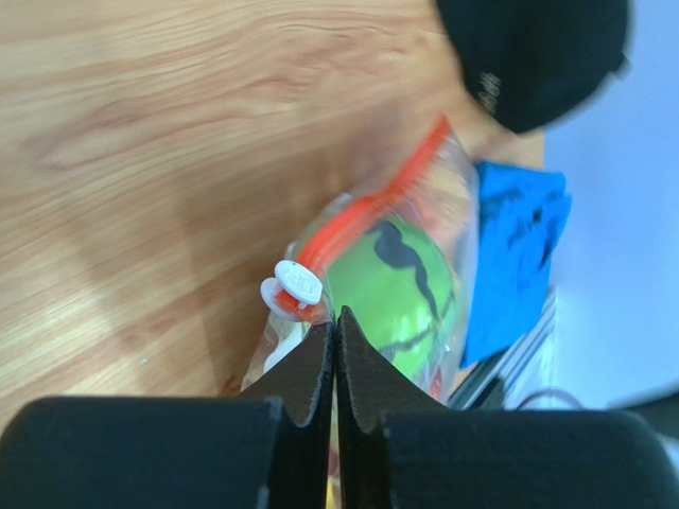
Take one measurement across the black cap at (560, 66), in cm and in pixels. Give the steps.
Actual span ≈ 14.1 cm
Edges: (462, 66), (622, 66)
Span in the image = 622 − 462 = 160 px
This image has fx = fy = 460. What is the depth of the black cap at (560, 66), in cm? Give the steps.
Depth = focal length × actual span ÷ span in the image = 460 × 14.1 ÷ 160 = 40.5 cm
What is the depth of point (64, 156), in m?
0.190
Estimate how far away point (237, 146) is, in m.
0.252
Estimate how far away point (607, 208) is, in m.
0.628
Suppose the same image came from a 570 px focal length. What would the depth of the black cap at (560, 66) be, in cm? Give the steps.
Depth = focal length × actual span ÷ span in the image = 570 × 14.1 ÷ 160 = 50.2 cm
